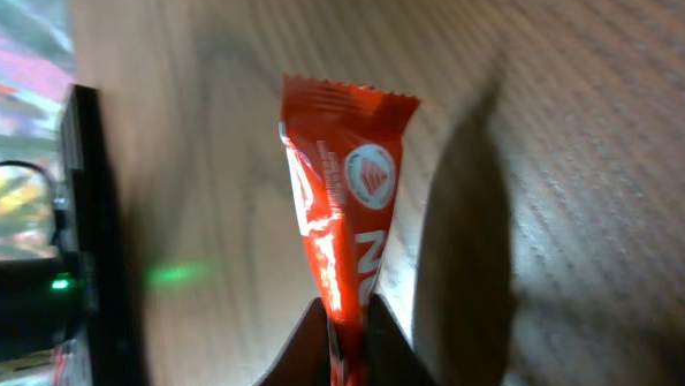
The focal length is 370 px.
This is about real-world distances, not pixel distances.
Euclidean point (436,130)–point (253,161) ... 9.2 centimeters.
Euclidean point (112,179)–point (222,339) ... 20.7 centimeters.
Euclidean point (68,57)–point (23,166) ... 35.1 centimeters.
shallower of point (68,57) and point (23,166) ... Point (68,57).
